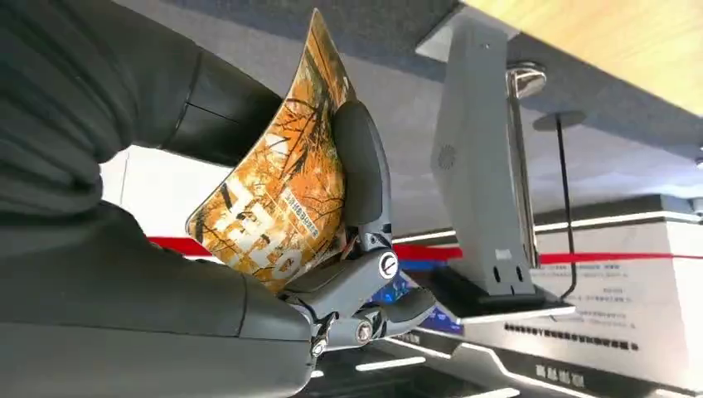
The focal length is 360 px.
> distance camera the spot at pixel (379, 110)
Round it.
198cm.
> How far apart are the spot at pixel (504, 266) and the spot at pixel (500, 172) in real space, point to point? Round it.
32cm.
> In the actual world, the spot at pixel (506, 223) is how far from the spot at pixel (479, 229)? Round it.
11cm.
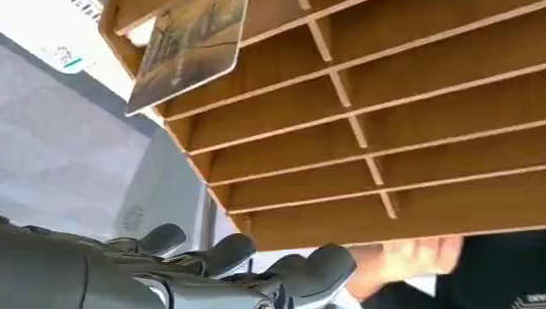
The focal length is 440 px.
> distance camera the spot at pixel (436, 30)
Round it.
19cm.
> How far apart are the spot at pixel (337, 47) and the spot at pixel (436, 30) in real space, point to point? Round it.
4cm.
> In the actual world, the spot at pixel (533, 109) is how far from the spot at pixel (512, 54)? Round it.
3cm.
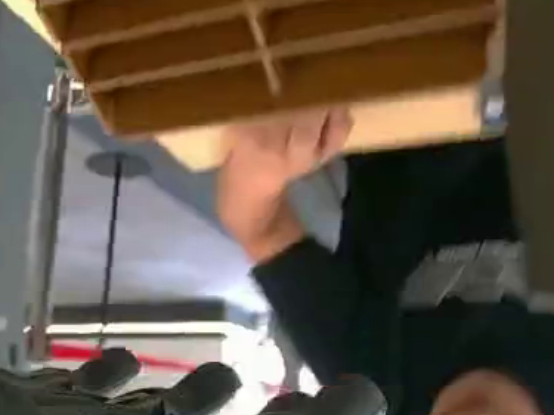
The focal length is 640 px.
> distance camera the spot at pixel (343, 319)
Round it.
81cm.
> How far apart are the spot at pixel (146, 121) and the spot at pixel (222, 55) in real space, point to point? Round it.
6cm.
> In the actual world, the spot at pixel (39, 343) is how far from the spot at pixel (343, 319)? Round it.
130cm.
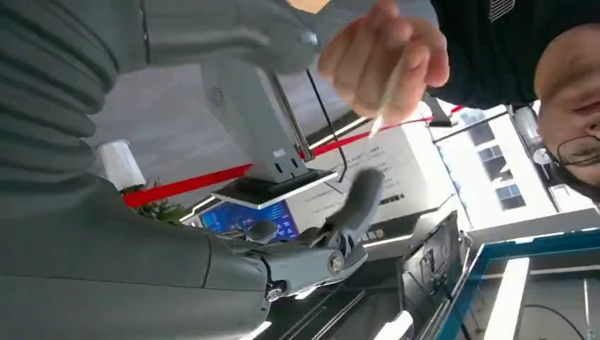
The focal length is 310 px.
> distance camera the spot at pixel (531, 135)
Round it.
157cm.
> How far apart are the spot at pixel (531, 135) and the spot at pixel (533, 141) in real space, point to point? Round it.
3cm.
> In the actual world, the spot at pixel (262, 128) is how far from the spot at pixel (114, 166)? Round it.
184cm.
